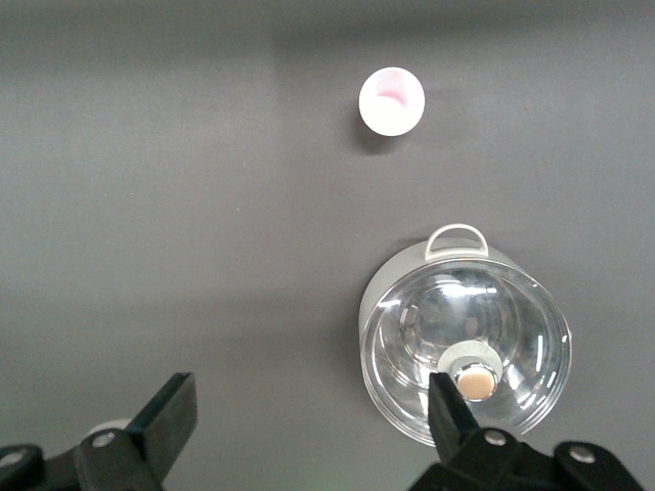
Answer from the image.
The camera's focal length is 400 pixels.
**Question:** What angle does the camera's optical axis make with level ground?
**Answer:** 79 deg

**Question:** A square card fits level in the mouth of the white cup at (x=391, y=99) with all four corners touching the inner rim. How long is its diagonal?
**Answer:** 6.8 centimeters

